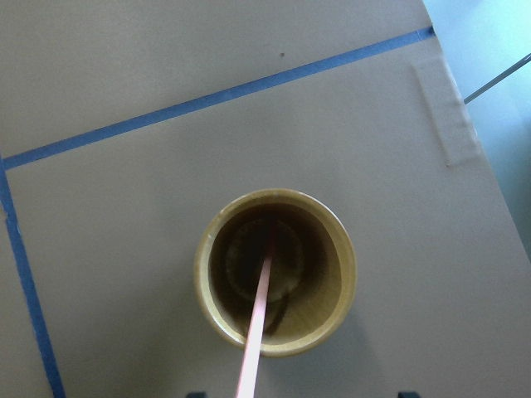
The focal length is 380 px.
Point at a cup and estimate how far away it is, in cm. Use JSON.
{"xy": [307, 254], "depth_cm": 29.3}
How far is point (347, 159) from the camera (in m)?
0.330
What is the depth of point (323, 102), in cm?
33.6
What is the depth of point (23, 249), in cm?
31.0
